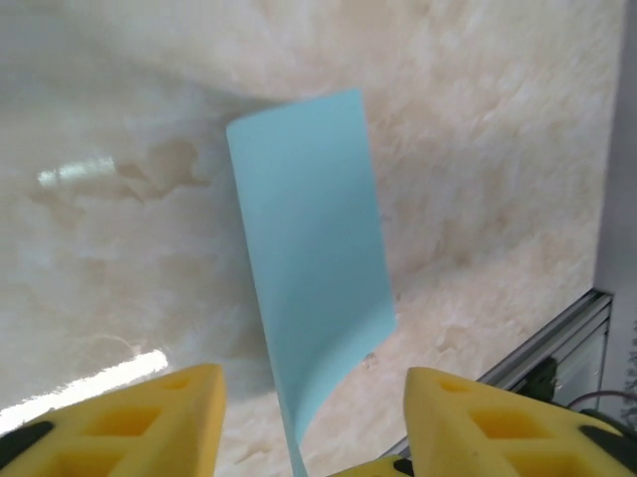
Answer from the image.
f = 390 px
<question>Can you tell how far the spot at column 569, row 137 is from the camera, in cm? Leave out the unit.</question>
<answer>45.5</answer>
<question>If you measured straight from the spot at column 69, row 163 to the spot at column 82, row 379 with a ruler, what would you get, in cm? Leave out the unit.</question>
<answer>10.4</answer>
<question>camera to the spot at column 82, row 379 distance pls
(Unit: cm) Leave out the unit.</question>
<answer>19.0</answer>
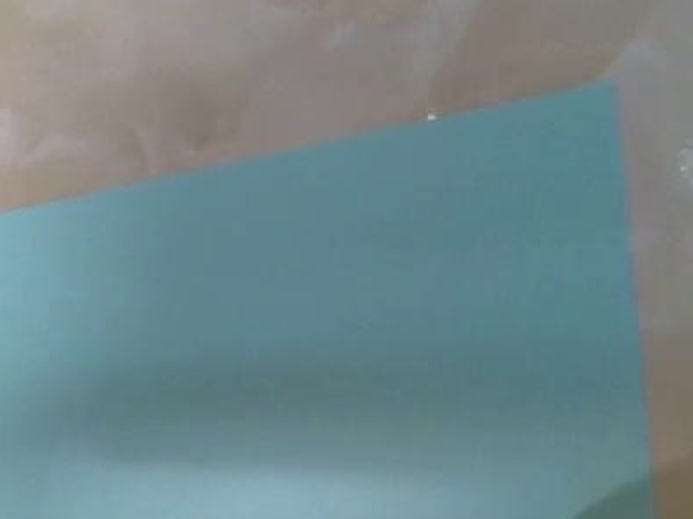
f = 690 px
<question>Can you tell how far the spot at column 264, row 35 is from the camera, in cm? Leave out the unit.</question>
<answer>9.1</answer>
<question>If you measured straight from the spot at column 113, row 202 to the spot at column 350, row 62 with a ruler, what would you get, in cm? Leave out the unit.</question>
<answer>4.0</answer>
<question>camera to the spot at column 421, row 321 distance pls
(Unit: cm) Leave out the unit.</question>
<answer>9.2</answer>
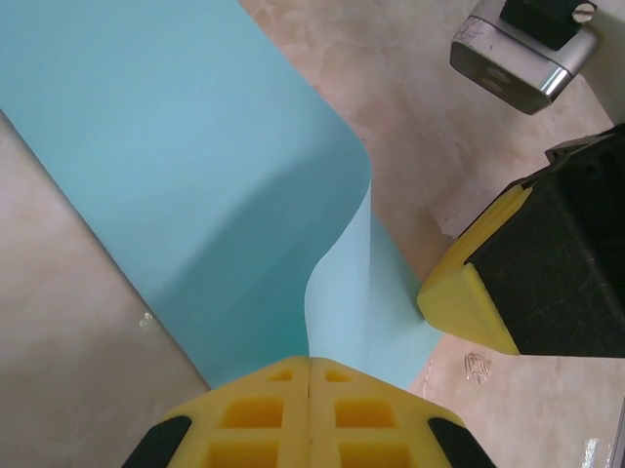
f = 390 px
<question>Can you tell how far the spot at column 289, row 421 is from the camera, in cm? Leave out the unit.</question>
<answer>6.3</answer>
<question>If you measured straight from the spot at column 377, row 299 to the spot at column 405, row 331 with a ruler, what would you get, in cm? Leave out the unit.</question>
<answer>1.9</answer>
<question>camera to the spot at column 101, row 206 distance pls
(Unit: cm) Leave out the unit.</question>
<answer>11.6</answer>
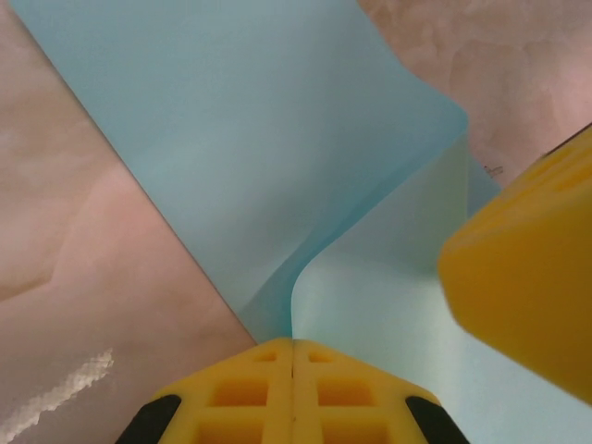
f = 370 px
<question>Can you tell how far the spot at column 348, row 129 is from the camera, in cm? Leave out the unit.</question>
<answer>11.5</answer>
<question>If you measured straight from the spot at column 323, row 120 to the spot at column 495, row 391 with a ruler, what would you get, in cm? Leave out the unit.</question>
<answer>10.0</answer>
<question>camera to the spot at column 450, row 355 distance pls
(Unit: cm) Leave out the unit.</question>
<answer>11.0</answer>
